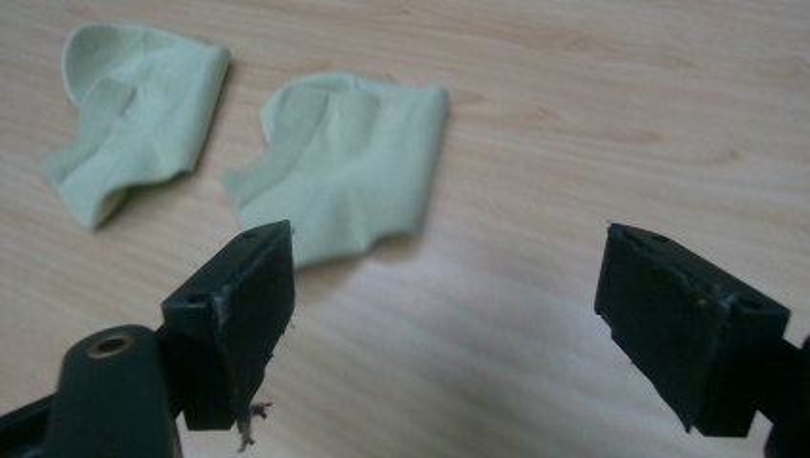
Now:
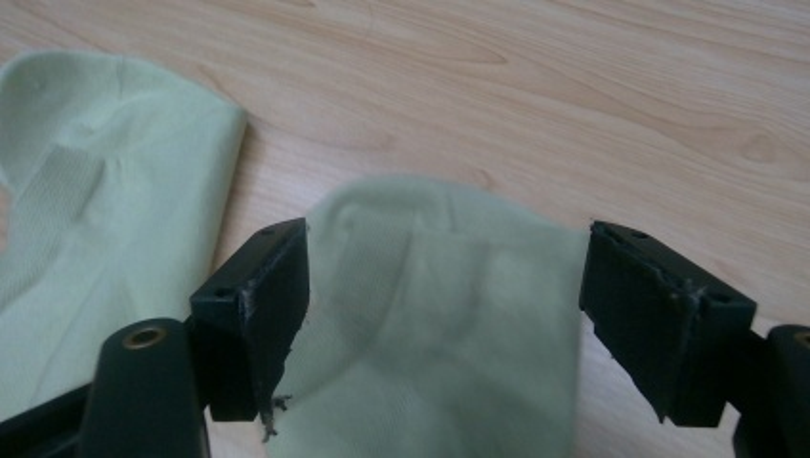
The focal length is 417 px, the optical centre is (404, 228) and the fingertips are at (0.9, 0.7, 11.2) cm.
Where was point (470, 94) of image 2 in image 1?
[383, 33]
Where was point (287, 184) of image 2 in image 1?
[256, 93]
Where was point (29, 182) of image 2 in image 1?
[89, 94]
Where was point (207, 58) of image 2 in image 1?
[204, 30]
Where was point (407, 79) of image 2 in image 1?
[340, 29]
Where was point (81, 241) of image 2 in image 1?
[123, 126]
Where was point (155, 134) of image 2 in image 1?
[169, 71]
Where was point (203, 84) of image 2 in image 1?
[199, 42]
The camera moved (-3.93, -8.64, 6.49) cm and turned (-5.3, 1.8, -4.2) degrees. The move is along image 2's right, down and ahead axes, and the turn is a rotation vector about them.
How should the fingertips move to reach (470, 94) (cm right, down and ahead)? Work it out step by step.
In image 1: (383, 33)
Lens distortion: small
Without the rotation = (383, 33) rotated by (5.3, -1.8, 4.2) degrees = (385, -18)
Disparity in y = -18 − 94 = -112 px
Pixels from centre = -18 − 228 = -246 px
Depth = (focal length × move down − pixels from centre × move ahead) ÷ disparity = (417 × (-8.64) − (-246) × 6.49) ÷ (-112) = (-3602.88 − (-1596.54)) ÷ (-112) = -2006.34 ÷ (-112) = 17.9 cm
Right of the camera = (x − centre x) × depth ÷ focal length = (470 − 404) × 17.9 ÷ 417 = 2.8 cm
Down from the camera = (y − centre y) × depth ÷ focal length = (94 − 228) × 17.9 ÷ 417 = -5.8 cm
From the fingertips = (right, down, depth) − fingertips = (2.8, -5.8, 17.9) − (0.9, 0.7, 11.2) = (1.9, -6.5, 6.7) cm
Would the fingertips close on that exact spot? no
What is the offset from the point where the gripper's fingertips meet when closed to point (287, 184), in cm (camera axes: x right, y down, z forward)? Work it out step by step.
In image 1: (256, 93)
Lens distortion: small
Without the rotation = (256, 93) rotated by (5.3, -1.8, 4.2) degrees = (248, 35)
Disparity in y = 35 − 184 = -149 px
Pixels from centre = 35 − 228 = -193 px
Depth = (focal length × move down − pixels from centre × move ahead) ÷ disparity = (417 × (-8.64) − (-193) × 6.49) ÷ (-149) = (-3602.88 − (-1252.57)) ÷ (-149) = -2350.31 ÷ (-149) = 15.8 cm
Right of the camera = (x − centre x) × depth ÷ focal length = (287 − 404) × 15.8 ÷ 417 = -4.4 cm
Down from the camera = (y − centre y) × depth ÷ focal length = (184 − 228) × 15.8 ÷ 417 = -1.7 cm
From the fingertips = (right, down, depth) − fingertips = (-4.4, -1.7, 15.8) − (0.9, 0.7, 11.2) = (-5.3, -2.4, 4.6) cm
Would the fingertips close on that exact spot? no
